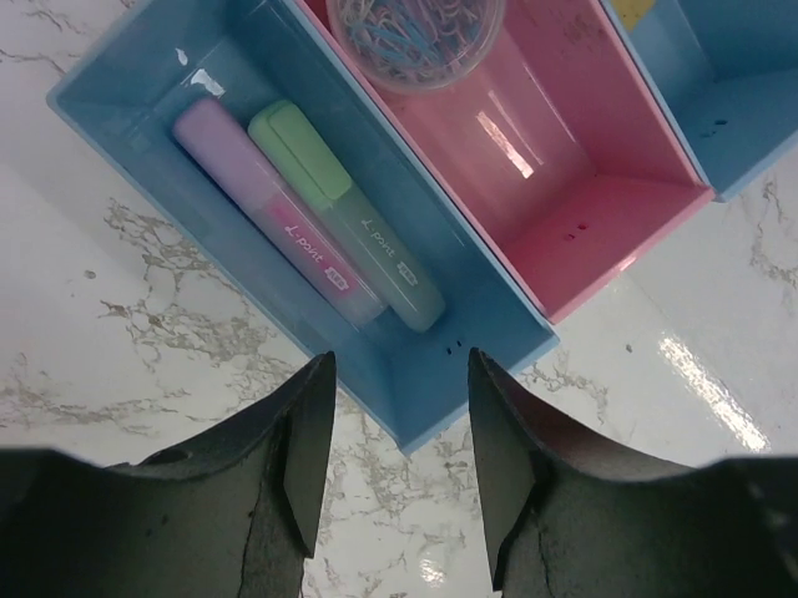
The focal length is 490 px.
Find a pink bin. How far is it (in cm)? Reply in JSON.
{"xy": [552, 146], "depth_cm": 23.3}
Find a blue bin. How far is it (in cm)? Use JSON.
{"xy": [251, 52], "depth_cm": 20.3}
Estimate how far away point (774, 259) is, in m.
0.274
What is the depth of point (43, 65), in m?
0.197
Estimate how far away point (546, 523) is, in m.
0.066
